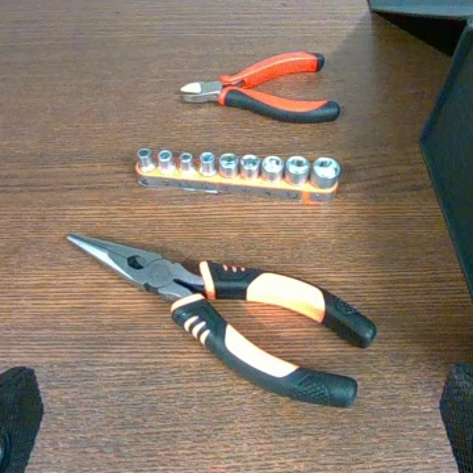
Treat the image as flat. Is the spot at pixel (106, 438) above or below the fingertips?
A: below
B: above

A

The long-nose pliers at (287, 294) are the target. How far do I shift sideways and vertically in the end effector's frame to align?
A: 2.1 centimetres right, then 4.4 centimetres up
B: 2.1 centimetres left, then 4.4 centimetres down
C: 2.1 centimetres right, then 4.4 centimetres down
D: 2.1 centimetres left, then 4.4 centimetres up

C

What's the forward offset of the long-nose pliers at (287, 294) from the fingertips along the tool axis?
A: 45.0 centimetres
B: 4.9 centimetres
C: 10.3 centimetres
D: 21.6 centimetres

C

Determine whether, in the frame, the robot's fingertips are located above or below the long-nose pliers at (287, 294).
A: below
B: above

A

